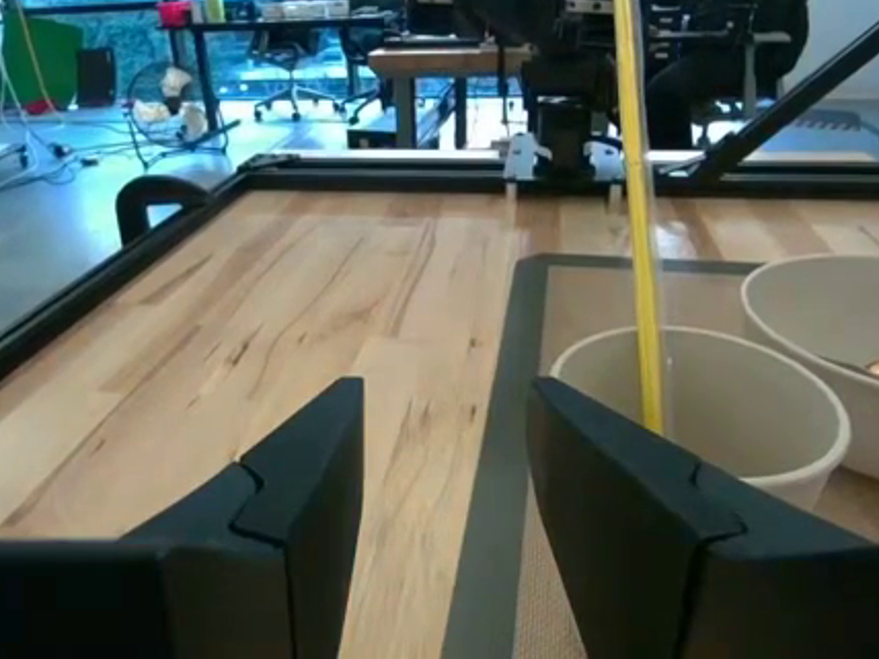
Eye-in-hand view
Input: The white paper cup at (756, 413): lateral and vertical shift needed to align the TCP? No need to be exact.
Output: 0.11 meters right / 0.06 meters down
